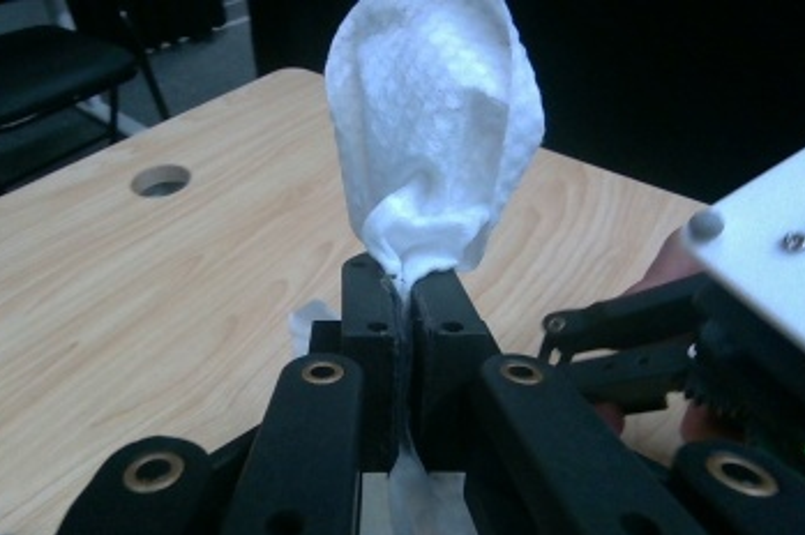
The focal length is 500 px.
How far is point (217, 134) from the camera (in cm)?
47.7
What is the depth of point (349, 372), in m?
0.07
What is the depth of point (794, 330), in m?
0.10
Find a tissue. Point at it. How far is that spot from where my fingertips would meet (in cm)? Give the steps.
Where the fingertips would meet: pixel (388, 310), depth ≈ 11.4 cm
Tissue: pixel (432, 91), depth ≈ 9.6 cm
Ahead = object depth - fingertip depth = 9.6 - 11.4 = -1.8 cm
Right of the fingertips ≈ 0.7 cm
Down from the fingertips ≈ -4.3 cm
Distance = √(ahead² + right² + down²) = √((-1.8)² + 0.7² + (-4.3)²) = 4.7 cm
